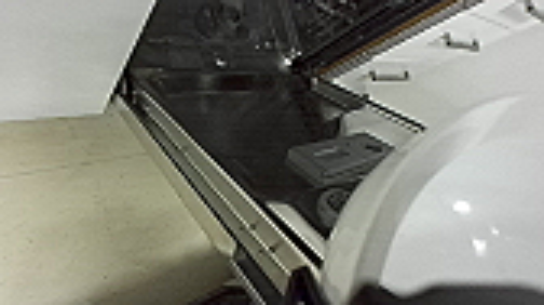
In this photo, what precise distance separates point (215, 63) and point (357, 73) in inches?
17.32

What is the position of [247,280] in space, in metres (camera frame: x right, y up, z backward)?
(-0.026, -0.139, -0.320)

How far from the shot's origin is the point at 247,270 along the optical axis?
32.2 cm

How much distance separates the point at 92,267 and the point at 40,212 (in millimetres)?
178

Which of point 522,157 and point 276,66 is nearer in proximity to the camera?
point 522,157

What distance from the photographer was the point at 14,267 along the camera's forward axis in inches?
25.27

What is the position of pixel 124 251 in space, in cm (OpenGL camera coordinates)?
(-38.4, -25.8, -76.6)

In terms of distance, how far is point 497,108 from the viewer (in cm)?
16.7

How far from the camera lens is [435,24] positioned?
2.318 feet

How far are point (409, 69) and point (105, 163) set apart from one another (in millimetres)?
1063

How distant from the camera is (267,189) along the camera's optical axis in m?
0.37

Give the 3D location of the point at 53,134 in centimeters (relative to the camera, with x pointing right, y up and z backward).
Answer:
(-54.5, 4.5, -73.1)

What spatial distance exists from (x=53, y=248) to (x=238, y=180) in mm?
601

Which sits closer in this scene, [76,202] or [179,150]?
[179,150]

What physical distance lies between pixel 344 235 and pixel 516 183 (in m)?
0.11

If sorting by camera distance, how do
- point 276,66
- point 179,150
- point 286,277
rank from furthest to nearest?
point 276,66 → point 179,150 → point 286,277

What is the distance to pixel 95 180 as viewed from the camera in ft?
2.51

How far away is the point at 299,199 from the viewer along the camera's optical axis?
33.5 cm

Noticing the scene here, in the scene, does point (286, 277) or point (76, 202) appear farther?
point (76, 202)

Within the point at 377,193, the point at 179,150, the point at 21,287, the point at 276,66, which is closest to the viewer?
the point at 377,193

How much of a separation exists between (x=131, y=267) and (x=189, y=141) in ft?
1.68

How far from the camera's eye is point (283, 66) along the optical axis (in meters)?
1.00

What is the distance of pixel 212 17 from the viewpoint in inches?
34.81
